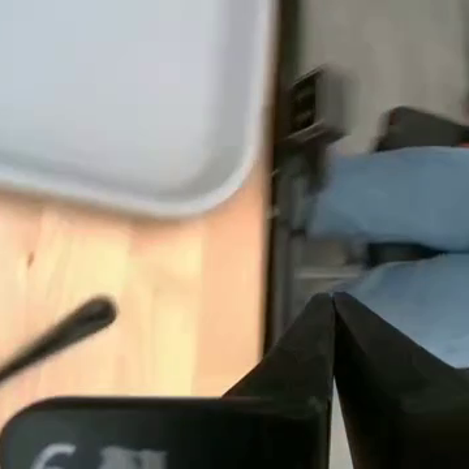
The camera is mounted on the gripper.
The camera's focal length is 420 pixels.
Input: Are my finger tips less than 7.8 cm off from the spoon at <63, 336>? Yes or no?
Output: no
